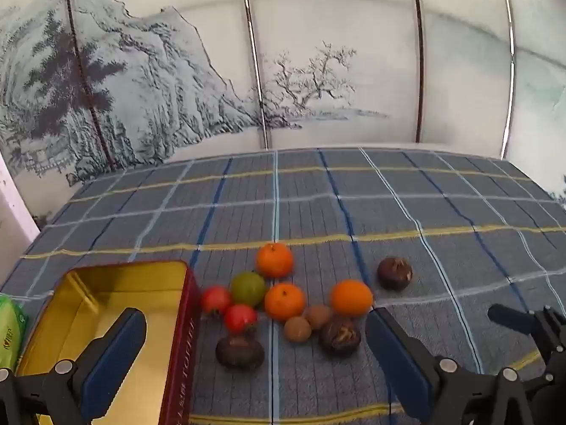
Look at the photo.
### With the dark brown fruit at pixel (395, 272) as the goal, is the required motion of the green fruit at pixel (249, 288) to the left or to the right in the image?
right

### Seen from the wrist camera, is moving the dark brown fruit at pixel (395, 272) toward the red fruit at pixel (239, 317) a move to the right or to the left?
left

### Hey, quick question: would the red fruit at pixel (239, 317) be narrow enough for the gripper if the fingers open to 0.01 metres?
no

